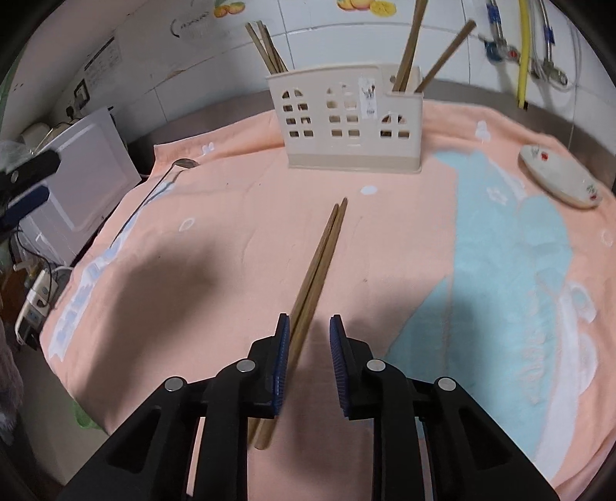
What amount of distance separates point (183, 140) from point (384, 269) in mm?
504

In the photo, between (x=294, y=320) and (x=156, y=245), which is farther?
(x=156, y=245)

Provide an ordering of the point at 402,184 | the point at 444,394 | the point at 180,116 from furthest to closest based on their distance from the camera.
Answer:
1. the point at 180,116
2. the point at 402,184
3. the point at 444,394

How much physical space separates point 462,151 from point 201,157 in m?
0.506

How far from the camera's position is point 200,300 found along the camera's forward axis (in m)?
0.195

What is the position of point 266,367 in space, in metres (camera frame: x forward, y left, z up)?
(0.078, 0.015, -0.038)

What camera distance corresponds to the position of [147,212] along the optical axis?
317 mm

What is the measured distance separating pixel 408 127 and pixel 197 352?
316 millimetres

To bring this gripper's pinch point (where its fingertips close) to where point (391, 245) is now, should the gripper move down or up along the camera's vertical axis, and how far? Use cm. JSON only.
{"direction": "up", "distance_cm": 5.1}

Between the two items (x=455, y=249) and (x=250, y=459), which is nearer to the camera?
(x=250, y=459)

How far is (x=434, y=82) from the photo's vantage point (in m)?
0.279

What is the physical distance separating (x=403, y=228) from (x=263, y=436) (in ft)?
0.669

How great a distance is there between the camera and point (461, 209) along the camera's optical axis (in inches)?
8.43

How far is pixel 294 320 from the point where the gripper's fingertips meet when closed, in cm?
3.7

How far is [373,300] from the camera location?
0.166 metres

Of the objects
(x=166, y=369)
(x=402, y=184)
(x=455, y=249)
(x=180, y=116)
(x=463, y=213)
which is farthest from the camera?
(x=180, y=116)

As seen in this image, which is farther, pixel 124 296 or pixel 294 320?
pixel 124 296

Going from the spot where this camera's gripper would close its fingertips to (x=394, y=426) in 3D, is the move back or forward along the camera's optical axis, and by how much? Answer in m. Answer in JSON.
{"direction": "back", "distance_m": 0.079}

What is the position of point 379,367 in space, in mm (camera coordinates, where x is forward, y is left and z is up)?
(76, -26, -38)

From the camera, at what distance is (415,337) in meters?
0.141

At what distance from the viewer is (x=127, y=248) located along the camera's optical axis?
28.1 centimetres

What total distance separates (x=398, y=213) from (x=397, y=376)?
188mm

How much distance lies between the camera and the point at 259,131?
1.267ft

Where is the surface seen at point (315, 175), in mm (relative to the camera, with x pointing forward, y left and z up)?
(303, -11, 115)

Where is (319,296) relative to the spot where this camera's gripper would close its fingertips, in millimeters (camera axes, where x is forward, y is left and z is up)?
(48, -8, 11)

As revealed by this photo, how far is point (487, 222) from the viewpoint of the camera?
0.193 meters

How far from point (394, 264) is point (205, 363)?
166mm
